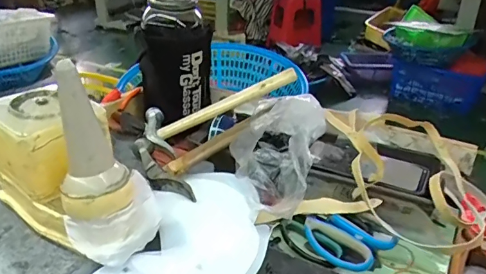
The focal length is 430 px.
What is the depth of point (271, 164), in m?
0.535
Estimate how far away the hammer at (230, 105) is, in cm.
62.9
